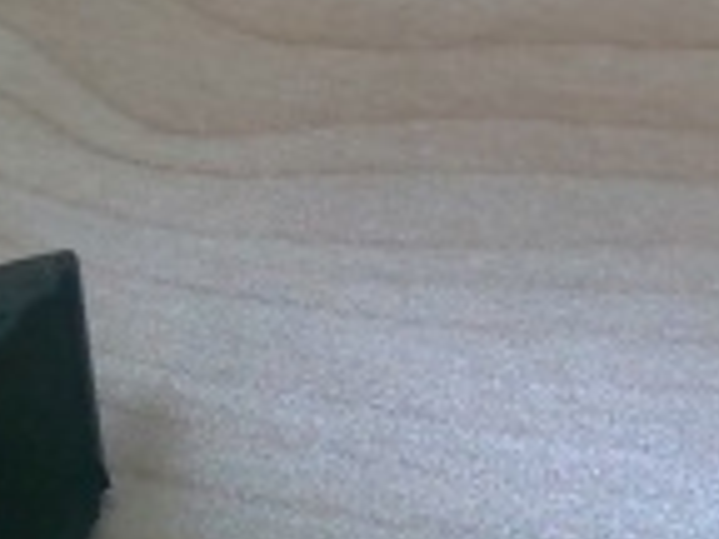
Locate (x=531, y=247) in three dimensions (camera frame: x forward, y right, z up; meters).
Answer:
(0.111, 0.018, 0.002)

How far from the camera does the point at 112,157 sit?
12.1 centimetres

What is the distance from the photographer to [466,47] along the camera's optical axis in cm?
12.2

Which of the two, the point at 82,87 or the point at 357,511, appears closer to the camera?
the point at 357,511

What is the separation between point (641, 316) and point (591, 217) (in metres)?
0.012

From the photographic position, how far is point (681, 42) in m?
0.119

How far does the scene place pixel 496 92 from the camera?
0.119m

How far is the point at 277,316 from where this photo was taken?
0.363ft

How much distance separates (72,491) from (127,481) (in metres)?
0.018

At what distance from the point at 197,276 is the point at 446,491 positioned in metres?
0.034

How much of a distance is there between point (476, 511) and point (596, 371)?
0.018m

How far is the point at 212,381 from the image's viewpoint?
0.109 m

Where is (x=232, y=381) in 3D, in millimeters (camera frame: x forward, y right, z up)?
(108, -12, -11)

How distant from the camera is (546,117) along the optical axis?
4.61 inches

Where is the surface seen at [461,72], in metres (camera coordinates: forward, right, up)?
(0.121, 0.012, 0.022)

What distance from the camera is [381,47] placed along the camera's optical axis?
0.123 meters

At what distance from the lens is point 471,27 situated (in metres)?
0.123
